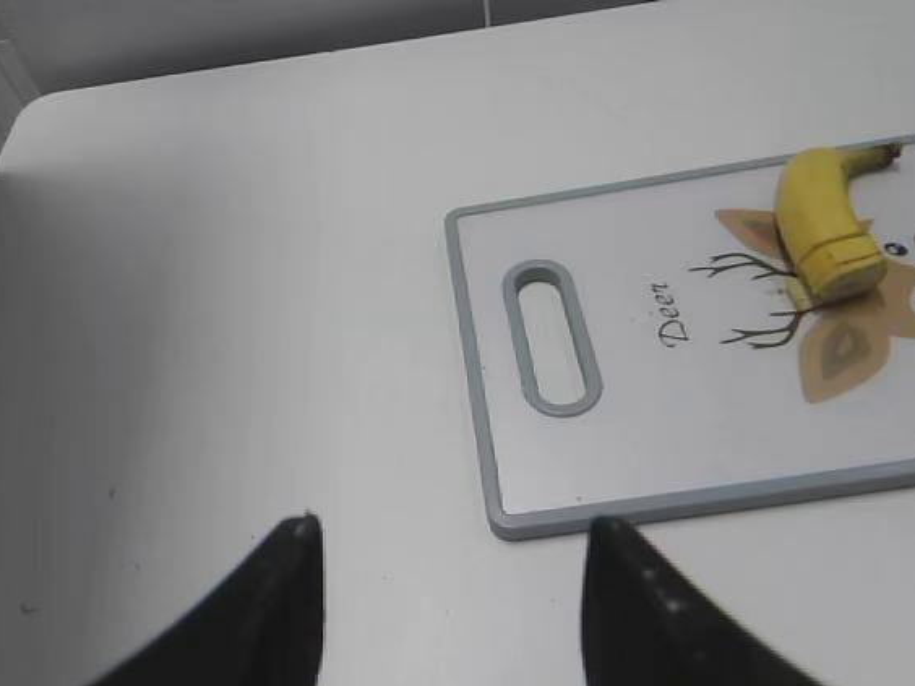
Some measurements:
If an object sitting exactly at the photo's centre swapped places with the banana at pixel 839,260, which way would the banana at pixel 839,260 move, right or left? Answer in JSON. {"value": "left"}
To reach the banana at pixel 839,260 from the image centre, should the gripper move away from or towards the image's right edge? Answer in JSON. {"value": "towards"}
